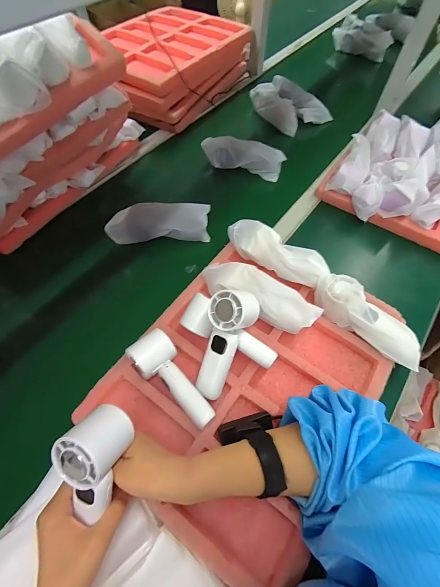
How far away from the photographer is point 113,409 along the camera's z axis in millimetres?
285

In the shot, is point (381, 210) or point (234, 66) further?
point (234, 66)

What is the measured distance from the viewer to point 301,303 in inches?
16.28

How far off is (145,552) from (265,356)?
0.864 ft

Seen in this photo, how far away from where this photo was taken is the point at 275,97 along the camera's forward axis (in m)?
0.752

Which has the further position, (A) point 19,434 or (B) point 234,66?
(B) point 234,66

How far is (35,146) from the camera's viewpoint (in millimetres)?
506

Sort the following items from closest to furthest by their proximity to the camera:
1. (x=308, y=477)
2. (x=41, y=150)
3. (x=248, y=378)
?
(x=308, y=477) < (x=248, y=378) < (x=41, y=150)

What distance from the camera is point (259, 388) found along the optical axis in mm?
415

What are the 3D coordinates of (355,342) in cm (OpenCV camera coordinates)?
(21.2, 7.6, 43.6)

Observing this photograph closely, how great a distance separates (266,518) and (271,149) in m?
0.688

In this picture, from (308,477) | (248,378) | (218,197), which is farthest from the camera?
(218,197)

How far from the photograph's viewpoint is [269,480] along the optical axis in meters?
0.293

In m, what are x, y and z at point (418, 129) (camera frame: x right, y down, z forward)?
(0.464, -0.384, 0.654)

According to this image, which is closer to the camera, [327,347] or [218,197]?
[327,347]

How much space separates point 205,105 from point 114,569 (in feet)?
3.260

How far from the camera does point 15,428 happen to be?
52.7 cm

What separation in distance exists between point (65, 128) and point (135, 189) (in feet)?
0.696

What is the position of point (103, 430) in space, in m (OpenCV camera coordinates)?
(-0.111, 0.130, 0.266)

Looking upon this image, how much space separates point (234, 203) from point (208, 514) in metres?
0.656

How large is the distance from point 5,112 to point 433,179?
0.807 meters

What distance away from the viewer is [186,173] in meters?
0.749

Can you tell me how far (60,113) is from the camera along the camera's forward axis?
48.8 centimetres
